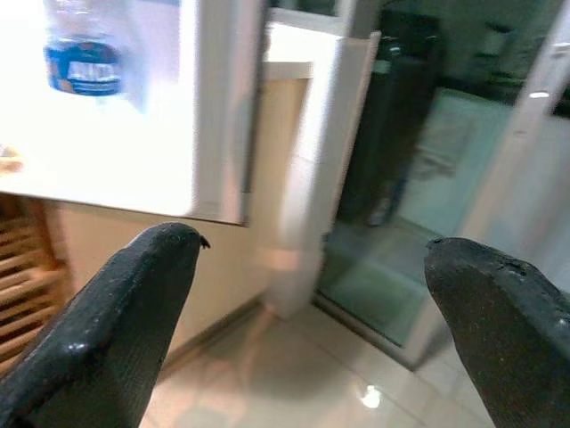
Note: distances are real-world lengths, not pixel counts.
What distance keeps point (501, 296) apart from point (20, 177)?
0.41 meters

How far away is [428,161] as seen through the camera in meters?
1.05

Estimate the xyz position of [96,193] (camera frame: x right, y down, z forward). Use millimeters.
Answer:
(-186, -14, 354)

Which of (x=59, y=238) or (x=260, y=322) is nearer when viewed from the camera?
(x=59, y=238)

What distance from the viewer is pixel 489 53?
867 mm

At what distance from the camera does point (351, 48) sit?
777 mm

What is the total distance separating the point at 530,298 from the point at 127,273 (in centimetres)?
7.4

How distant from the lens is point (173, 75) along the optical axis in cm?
32.6

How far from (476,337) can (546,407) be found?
0.02 m

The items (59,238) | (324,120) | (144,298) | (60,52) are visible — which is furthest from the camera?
(324,120)

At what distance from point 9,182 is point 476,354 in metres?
0.41

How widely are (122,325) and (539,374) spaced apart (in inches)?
2.87

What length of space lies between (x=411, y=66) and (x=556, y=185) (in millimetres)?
452

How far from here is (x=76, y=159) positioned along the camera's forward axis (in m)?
0.34

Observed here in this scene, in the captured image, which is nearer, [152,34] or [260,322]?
[152,34]

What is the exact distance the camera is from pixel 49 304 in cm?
58.2

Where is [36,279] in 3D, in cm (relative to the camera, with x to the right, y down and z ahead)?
(-38.2, 10.9, 55.3)

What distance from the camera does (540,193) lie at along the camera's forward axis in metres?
0.83

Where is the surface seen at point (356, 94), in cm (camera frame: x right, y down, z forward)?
(16.0, -25.7, 82.1)

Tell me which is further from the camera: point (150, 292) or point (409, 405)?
point (409, 405)

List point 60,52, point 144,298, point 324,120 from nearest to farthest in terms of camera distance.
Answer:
1. point 144,298
2. point 60,52
3. point 324,120

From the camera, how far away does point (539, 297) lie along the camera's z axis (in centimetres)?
6.6

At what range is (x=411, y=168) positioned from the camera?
1.08 metres
